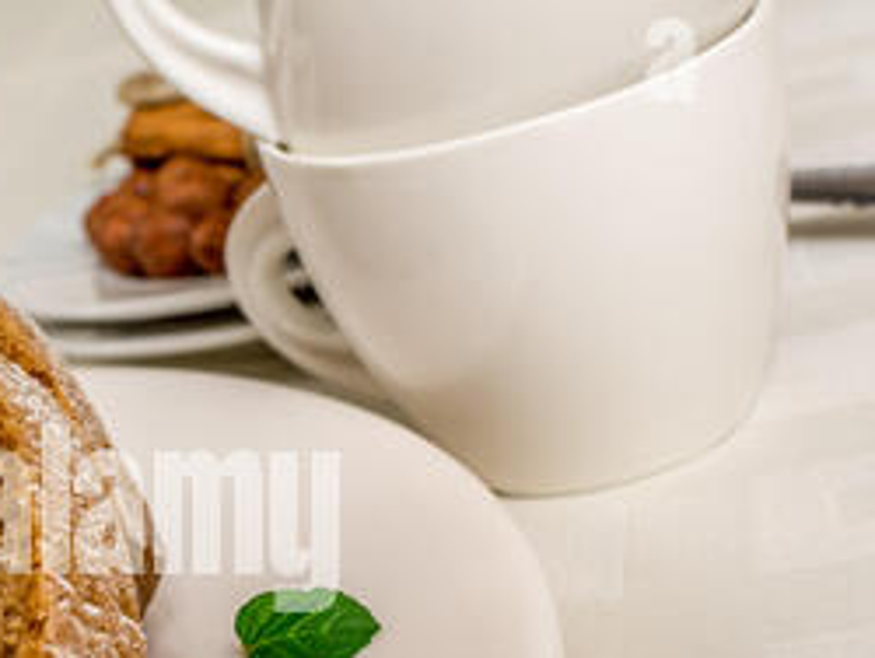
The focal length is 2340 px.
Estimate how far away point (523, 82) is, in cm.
31.9
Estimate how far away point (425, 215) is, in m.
0.331
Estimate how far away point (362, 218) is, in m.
0.337
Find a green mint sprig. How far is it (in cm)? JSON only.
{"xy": [299, 635], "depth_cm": 32.0}
